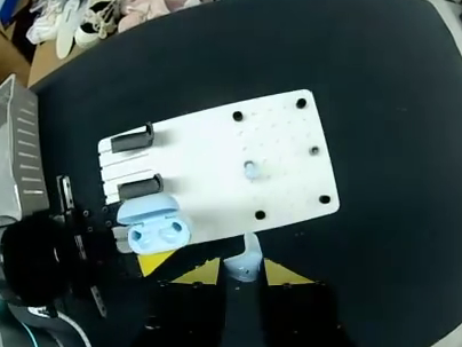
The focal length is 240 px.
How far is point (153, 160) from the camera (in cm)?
29.1
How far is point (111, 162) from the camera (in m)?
0.294
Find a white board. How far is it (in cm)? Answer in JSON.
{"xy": [200, 151], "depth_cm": 29.0}
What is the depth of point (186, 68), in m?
0.306
